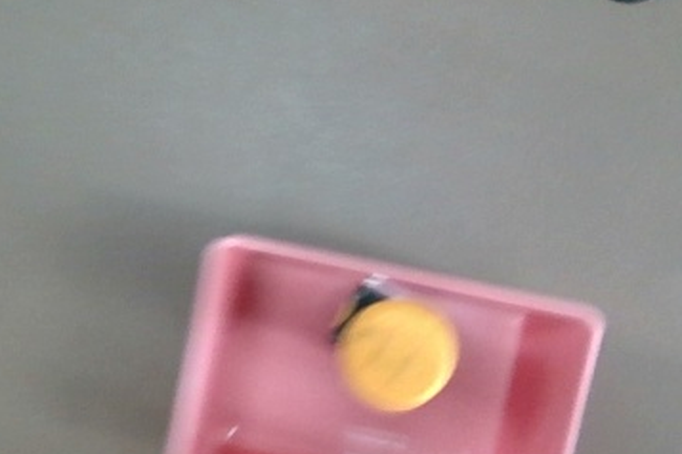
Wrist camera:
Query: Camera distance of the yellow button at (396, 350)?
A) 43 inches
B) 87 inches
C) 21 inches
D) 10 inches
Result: D
